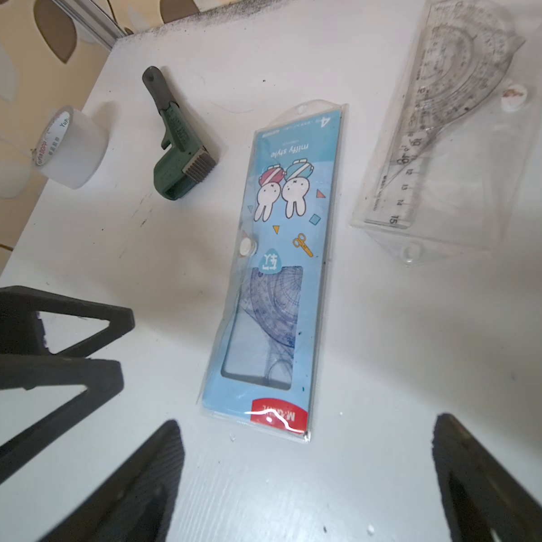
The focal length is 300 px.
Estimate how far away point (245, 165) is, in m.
0.267
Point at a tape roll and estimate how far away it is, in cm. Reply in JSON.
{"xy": [72, 143], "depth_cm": 38.5}
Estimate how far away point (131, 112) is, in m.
0.407
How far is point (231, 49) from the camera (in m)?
0.333
